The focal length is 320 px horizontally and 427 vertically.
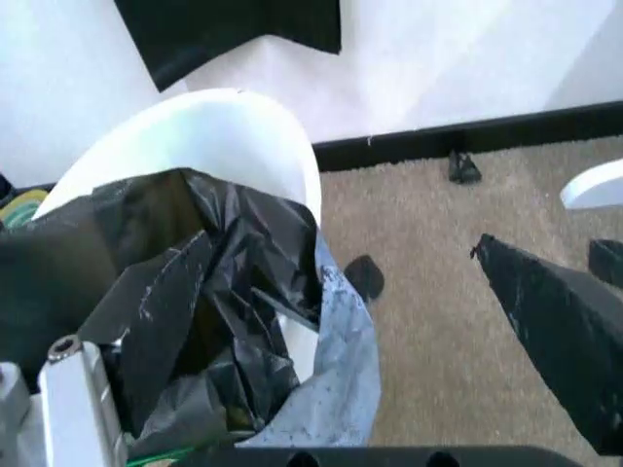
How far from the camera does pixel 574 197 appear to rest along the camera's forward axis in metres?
0.478

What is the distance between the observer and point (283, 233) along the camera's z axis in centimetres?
18.8

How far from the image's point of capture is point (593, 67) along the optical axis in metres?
0.480

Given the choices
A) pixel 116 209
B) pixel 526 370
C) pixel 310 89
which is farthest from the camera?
pixel 310 89

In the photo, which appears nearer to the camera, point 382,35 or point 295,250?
point 295,250

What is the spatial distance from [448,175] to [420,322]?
230 millimetres

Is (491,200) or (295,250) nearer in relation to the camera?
(295,250)

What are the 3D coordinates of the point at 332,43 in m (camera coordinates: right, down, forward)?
(0.033, -0.182, 0.405)

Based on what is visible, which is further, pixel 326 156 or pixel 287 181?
pixel 326 156

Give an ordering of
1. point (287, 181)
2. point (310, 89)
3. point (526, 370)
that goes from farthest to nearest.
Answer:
1. point (310, 89)
2. point (526, 370)
3. point (287, 181)

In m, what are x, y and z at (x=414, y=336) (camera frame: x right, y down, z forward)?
(0.152, 0.109, 0.448)

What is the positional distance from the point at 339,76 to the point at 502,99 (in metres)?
0.275

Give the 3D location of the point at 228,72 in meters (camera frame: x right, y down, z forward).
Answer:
(-0.128, -0.197, 0.516)

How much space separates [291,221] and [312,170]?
0.201ft

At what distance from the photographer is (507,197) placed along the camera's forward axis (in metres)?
0.527

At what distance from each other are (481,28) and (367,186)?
25.1 centimetres

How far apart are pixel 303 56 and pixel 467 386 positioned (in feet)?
1.386

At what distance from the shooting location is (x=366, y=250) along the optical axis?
1.733 ft

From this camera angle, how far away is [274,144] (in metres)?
0.306

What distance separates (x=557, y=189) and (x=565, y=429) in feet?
0.976

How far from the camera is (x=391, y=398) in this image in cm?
41.3

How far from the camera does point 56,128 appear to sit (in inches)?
23.60

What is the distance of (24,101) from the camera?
0.566 meters
